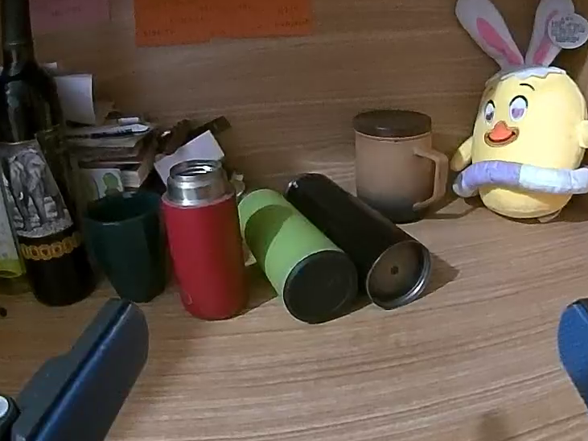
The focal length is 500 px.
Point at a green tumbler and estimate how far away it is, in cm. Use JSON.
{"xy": [315, 280], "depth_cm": 38.0}
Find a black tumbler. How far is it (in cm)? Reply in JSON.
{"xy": [392, 261], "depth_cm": 40.6}
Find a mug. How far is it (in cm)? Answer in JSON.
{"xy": [400, 175], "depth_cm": 54.1}
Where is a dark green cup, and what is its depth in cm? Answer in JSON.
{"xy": [123, 228], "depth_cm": 37.5}
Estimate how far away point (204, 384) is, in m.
0.318
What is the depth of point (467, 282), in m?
0.446
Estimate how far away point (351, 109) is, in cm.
60.6
